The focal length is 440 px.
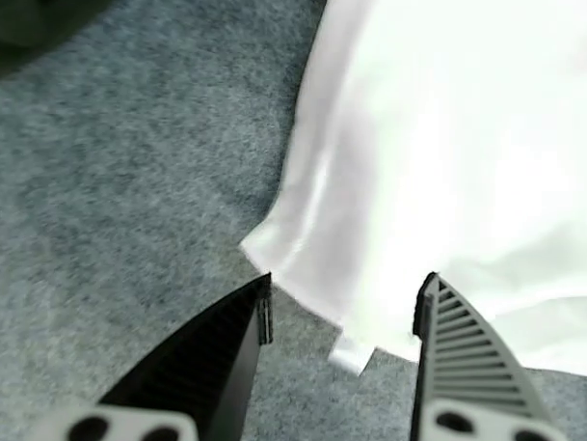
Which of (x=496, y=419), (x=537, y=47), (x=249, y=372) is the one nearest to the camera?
(x=496, y=419)

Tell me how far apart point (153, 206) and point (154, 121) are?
3.3cm

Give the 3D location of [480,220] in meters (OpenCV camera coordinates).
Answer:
(0.077, 0.000, 0.182)

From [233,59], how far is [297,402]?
0.155m

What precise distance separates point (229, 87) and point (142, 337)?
11.6cm

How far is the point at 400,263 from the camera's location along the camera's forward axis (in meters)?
0.183

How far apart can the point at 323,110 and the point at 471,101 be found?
2.19 inches

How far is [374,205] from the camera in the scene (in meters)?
0.172

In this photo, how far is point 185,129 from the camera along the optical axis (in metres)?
0.159

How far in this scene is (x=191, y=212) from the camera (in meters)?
0.173

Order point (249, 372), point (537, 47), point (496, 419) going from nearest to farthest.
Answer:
point (496, 419), point (249, 372), point (537, 47)

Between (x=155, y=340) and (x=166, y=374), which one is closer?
(x=166, y=374)

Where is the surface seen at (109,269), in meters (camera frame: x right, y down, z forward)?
(-0.077, 0.020, 0.182)

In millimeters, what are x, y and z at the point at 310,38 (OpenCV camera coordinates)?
(6, -62, 149)

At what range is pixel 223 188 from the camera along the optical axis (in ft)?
0.557

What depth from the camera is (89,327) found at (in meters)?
0.192

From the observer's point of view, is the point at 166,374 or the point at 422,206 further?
the point at 422,206

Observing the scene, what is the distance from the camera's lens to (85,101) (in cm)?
15.4

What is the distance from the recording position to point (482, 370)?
8.9 cm

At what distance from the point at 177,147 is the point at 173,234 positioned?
3.6 centimetres

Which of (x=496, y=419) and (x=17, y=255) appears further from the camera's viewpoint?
(x=17, y=255)

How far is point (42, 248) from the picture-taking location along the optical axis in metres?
0.177

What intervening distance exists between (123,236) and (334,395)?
0.392ft
